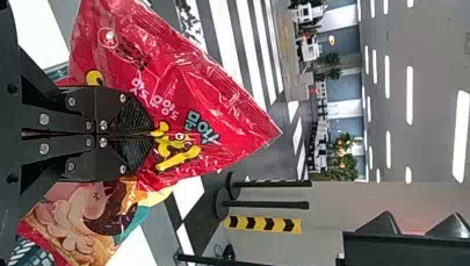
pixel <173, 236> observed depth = 186.1 centimeters
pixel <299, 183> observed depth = 266.1 centimeters
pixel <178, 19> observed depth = 214.6 centimeters
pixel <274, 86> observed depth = 527.7 centimeters
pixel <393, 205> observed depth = 235.4 centimeters
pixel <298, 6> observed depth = 782.3 centimeters
